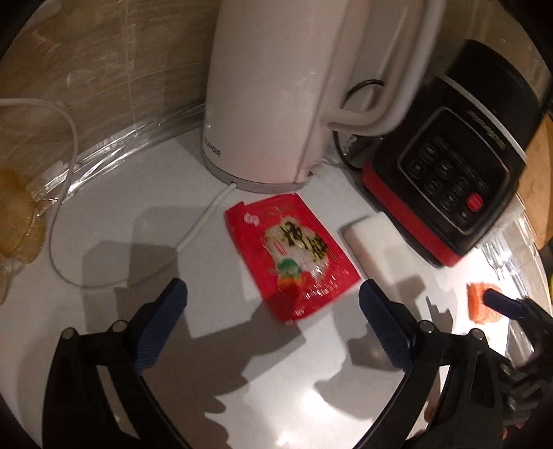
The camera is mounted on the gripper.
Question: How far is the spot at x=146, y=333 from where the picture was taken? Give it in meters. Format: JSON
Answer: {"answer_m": 0.064}

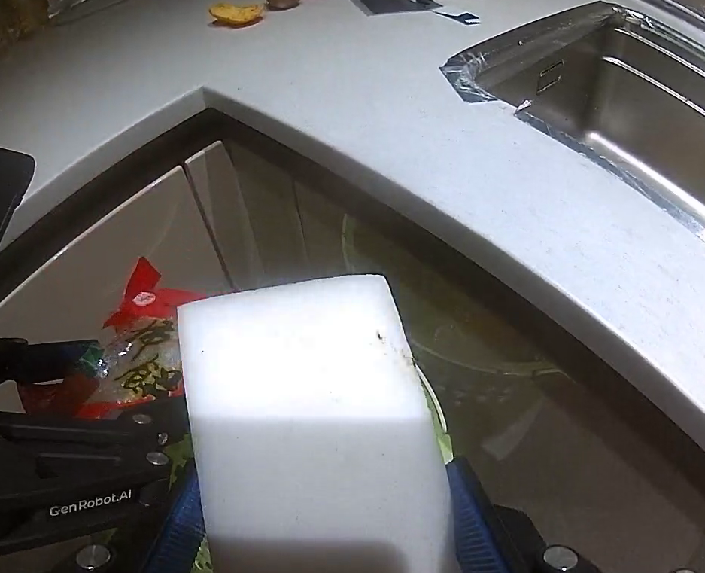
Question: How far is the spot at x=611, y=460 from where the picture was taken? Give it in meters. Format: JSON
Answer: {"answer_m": 0.212}

